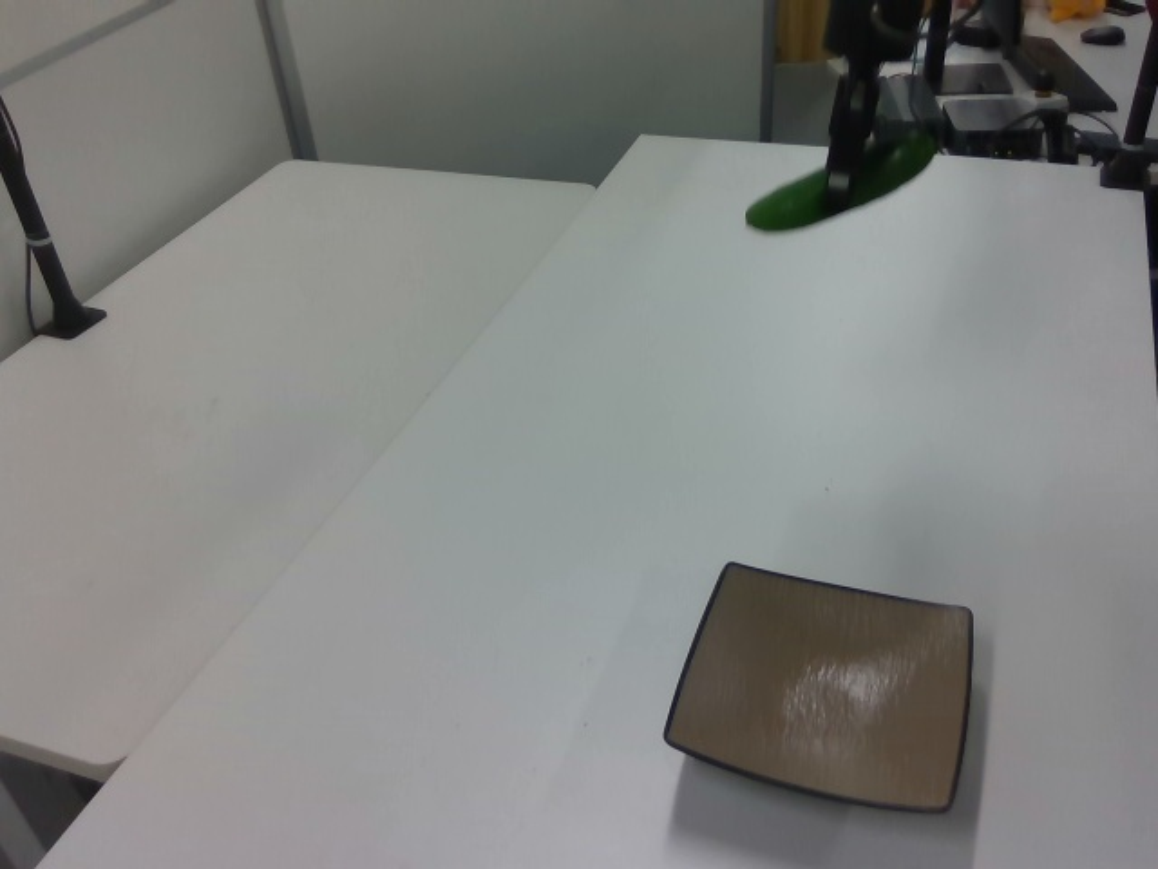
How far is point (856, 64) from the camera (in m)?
0.88
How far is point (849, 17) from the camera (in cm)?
87.3
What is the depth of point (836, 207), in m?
0.95
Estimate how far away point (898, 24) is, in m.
0.87
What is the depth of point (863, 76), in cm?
88.6
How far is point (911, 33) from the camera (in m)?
0.88
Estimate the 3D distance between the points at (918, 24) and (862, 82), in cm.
6.1
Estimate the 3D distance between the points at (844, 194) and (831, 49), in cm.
12.0
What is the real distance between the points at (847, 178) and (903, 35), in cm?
12.1
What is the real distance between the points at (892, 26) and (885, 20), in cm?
0.8
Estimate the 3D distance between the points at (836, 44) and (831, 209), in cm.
13.6
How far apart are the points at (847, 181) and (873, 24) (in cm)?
13.0
